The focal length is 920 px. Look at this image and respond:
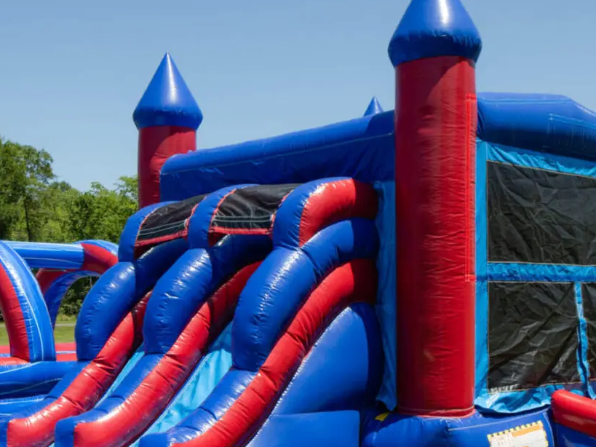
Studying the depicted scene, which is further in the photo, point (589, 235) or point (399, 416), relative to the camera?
point (589, 235)

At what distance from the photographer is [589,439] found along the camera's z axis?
20.4 ft

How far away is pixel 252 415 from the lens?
17.2 ft

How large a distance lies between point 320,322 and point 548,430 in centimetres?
182

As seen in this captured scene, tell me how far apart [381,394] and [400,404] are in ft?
0.52

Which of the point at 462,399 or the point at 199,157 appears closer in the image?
the point at 462,399

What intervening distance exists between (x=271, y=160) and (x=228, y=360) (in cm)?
176

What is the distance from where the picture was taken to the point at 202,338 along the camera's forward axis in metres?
6.14

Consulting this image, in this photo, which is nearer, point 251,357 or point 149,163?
point 251,357

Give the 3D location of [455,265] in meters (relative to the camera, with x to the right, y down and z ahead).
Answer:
(0.97, 0.26, 5.85)

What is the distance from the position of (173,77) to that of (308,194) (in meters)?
3.10

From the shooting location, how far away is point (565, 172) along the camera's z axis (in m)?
6.89

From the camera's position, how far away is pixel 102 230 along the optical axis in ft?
113

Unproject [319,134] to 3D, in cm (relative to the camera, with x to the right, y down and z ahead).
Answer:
(15, -64, 675)

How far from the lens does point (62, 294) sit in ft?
41.7

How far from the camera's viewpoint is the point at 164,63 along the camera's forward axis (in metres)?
8.54

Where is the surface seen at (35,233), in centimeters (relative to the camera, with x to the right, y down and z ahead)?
(-1125, 39, 3855)

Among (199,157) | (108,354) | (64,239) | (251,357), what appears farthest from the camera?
(64,239)

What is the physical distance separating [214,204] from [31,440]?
2.03 m

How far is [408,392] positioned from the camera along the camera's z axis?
19.2ft

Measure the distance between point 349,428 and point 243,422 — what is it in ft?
2.88

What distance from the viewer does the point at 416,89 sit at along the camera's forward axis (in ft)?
19.7

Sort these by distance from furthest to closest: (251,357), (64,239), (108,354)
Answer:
(64,239)
(108,354)
(251,357)
